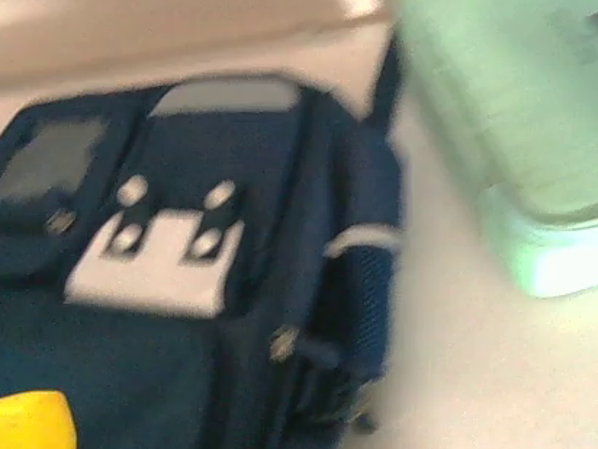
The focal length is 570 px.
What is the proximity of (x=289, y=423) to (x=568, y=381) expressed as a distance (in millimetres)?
172

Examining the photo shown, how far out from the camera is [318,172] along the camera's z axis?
372mm

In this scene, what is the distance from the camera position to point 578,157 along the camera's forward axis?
0.30 m

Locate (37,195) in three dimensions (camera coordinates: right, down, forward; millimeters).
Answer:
(-190, -21, 431)

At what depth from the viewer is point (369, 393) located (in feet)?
1.22

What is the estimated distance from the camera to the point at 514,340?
35.8cm

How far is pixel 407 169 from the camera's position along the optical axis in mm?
442

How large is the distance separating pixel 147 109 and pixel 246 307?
0.20 m

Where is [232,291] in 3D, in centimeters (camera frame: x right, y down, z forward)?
(-3.7, 3.8, 32.7)

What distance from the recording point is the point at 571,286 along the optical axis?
0.35 metres

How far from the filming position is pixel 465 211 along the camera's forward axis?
410 mm

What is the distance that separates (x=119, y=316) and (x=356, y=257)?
0.14m

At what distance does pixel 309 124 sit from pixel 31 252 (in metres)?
0.20

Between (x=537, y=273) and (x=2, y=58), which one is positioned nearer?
(x=537, y=273)

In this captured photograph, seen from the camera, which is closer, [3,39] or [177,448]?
[177,448]

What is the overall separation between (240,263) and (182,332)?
50 millimetres

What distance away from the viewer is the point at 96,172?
0.42 meters

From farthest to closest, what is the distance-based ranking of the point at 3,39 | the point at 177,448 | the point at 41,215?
the point at 3,39 → the point at 41,215 → the point at 177,448

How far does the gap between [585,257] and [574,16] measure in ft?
0.52

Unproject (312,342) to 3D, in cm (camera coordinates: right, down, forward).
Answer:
(0.8, 6.6, 32.3)

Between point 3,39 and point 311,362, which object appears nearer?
point 311,362

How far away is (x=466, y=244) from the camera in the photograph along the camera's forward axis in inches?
15.66

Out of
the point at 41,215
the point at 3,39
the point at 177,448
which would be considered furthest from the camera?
the point at 3,39
